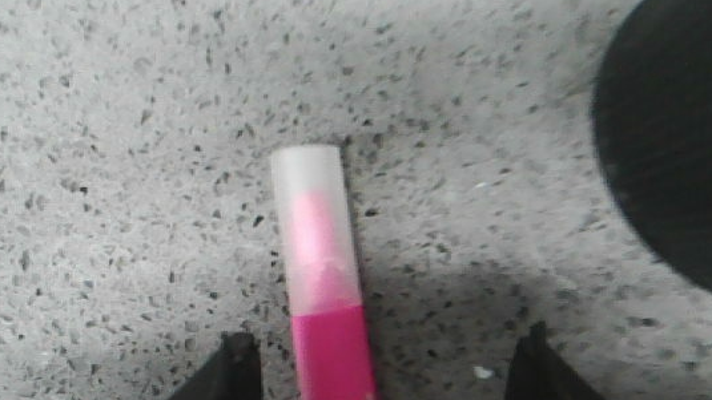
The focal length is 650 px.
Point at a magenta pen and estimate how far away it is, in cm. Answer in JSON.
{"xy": [337, 383], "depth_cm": 12.9}
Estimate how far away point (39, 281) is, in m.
0.15
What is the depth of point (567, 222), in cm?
14.5
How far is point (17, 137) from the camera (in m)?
0.15
